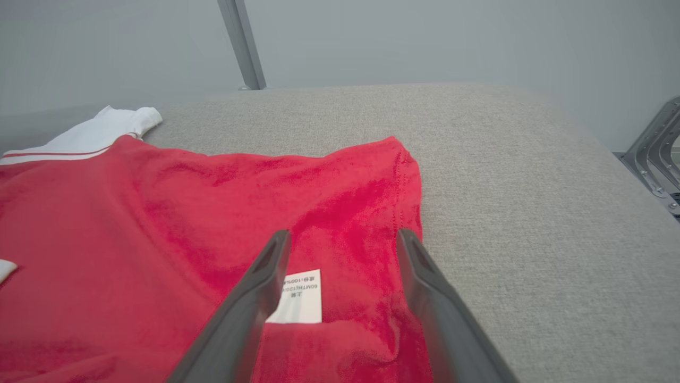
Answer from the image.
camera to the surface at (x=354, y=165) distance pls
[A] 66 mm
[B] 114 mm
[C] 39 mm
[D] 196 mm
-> [D] 196 mm
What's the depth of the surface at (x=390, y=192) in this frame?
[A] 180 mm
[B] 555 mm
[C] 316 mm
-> [A] 180 mm
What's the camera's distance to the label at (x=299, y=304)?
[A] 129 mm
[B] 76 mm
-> [A] 129 mm
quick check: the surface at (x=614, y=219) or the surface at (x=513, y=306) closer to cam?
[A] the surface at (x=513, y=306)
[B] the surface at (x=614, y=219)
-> [A] the surface at (x=513, y=306)
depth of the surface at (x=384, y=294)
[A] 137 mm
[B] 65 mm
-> [A] 137 mm
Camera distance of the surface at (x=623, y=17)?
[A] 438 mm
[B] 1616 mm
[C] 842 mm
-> [A] 438 mm
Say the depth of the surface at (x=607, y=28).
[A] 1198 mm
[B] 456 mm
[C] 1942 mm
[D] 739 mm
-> [B] 456 mm
